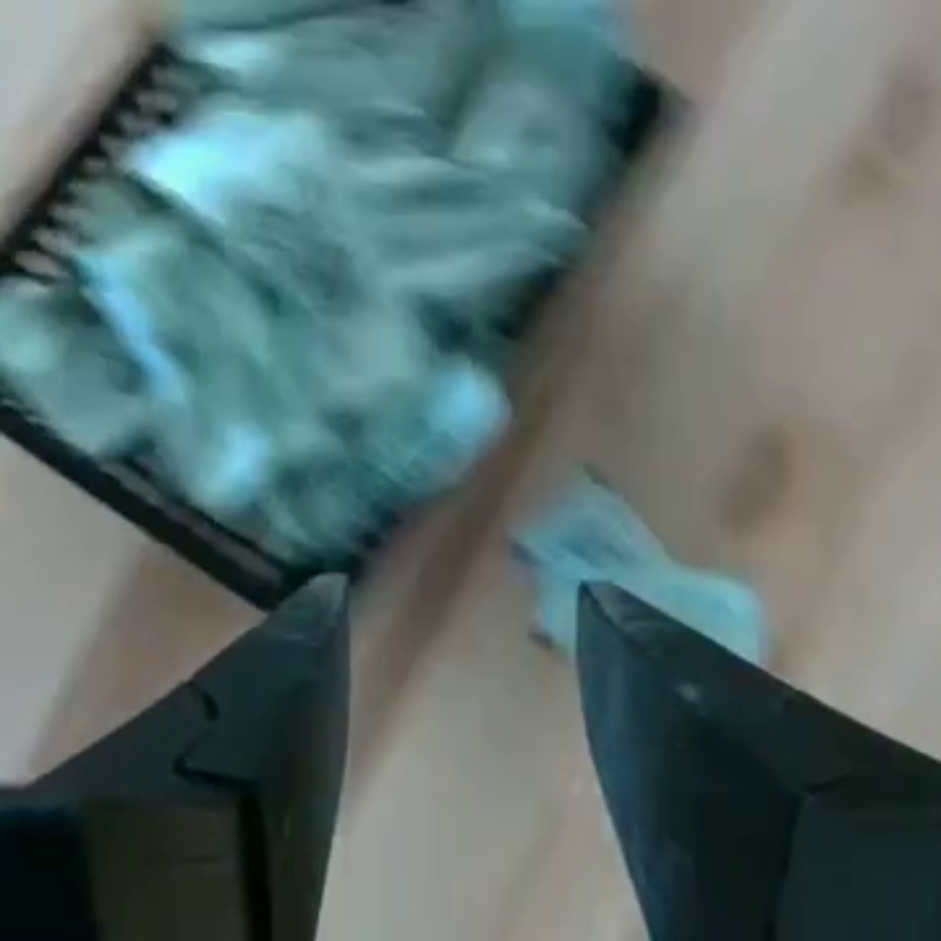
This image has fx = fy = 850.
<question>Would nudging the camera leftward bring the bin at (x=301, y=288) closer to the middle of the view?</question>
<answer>yes</answer>
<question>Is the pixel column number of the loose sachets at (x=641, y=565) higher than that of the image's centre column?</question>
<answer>yes</answer>
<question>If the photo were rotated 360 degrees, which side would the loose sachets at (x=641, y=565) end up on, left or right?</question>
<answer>right</answer>
